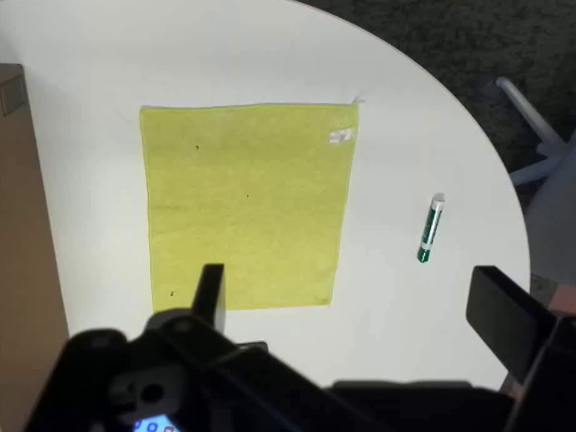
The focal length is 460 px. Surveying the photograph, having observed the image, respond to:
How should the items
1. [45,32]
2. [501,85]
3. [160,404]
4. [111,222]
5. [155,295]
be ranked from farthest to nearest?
[501,85]
[155,295]
[111,222]
[45,32]
[160,404]

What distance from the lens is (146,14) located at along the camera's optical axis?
0.57 meters

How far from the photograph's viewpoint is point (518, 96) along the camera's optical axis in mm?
1353

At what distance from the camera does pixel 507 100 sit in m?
1.55

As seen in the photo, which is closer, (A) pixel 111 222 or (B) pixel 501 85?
(A) pixel 111 222

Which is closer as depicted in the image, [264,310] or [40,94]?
[40,94]

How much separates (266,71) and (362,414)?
60.2 centimetres

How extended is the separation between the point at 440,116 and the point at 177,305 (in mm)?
530

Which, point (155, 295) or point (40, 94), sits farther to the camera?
point (155, 295)

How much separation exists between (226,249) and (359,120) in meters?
0.30

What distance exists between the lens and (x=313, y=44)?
624 mm

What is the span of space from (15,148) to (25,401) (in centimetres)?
33.7

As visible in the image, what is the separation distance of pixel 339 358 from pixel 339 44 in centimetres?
59.0

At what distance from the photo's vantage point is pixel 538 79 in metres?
1.53

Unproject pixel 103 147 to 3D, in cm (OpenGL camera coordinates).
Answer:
(-26.7, 9.9, -64.7)

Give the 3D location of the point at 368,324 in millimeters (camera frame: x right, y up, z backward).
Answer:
(152, -206, -880)

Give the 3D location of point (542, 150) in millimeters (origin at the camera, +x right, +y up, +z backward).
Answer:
(818, 210, -1526)

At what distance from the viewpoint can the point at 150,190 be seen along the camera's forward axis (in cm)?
68.6

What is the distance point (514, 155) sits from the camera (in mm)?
1657

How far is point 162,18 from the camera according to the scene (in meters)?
0.58

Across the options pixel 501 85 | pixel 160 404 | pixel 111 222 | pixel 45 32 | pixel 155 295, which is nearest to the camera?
pixel 160 404

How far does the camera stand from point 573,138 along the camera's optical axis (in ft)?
5.19

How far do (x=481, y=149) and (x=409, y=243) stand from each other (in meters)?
0.19
